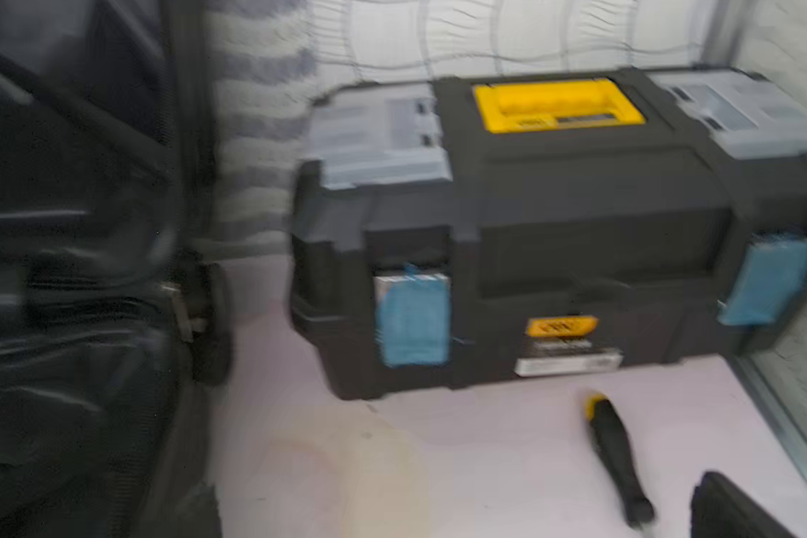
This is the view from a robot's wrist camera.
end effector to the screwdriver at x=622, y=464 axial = 17 centimeters
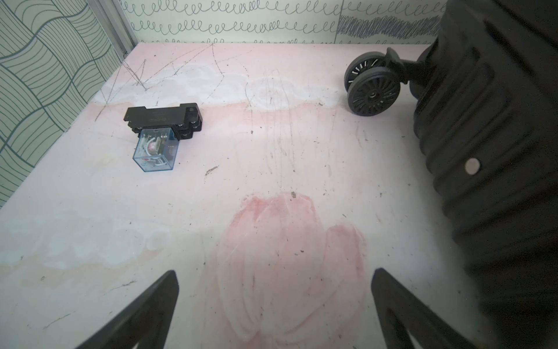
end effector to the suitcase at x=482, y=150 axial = 5 centimeters
